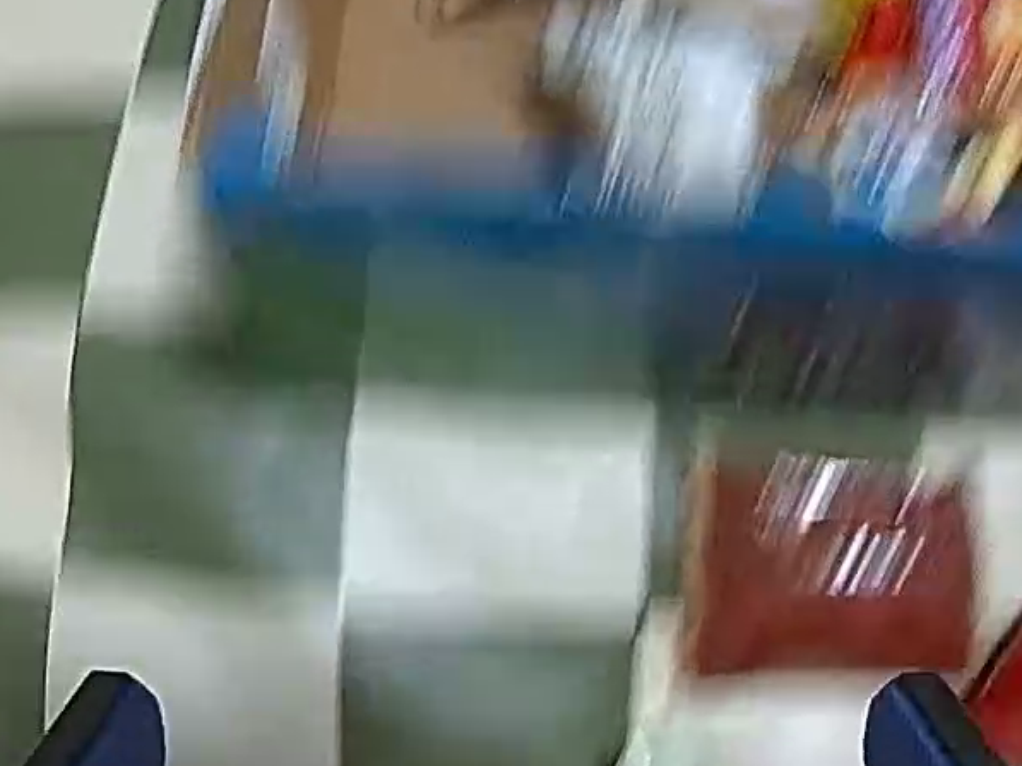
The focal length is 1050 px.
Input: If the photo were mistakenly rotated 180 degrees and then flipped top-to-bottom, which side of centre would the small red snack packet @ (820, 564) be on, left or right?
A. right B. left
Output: B. left
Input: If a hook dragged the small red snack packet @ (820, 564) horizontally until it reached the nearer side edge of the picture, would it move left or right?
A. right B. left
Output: A. right
